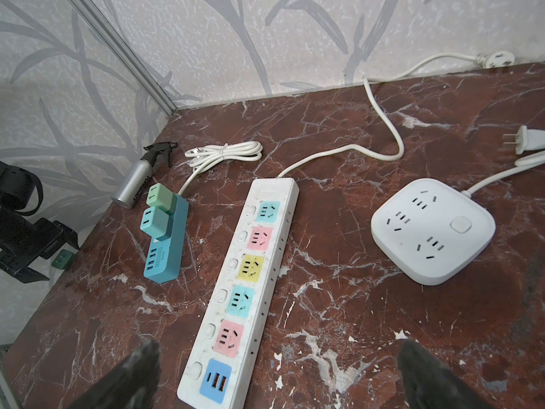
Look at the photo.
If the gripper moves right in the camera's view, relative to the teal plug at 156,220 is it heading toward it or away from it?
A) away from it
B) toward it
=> A
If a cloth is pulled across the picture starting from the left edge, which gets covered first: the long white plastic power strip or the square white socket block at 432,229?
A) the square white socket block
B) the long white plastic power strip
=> B
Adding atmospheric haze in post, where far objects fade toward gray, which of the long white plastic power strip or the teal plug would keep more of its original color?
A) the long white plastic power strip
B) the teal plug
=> A
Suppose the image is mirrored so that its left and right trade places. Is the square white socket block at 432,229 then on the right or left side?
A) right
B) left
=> B
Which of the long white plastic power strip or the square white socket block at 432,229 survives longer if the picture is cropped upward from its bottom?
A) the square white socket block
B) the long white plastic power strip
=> A
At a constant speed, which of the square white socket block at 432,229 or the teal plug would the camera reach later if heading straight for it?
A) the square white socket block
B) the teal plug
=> B
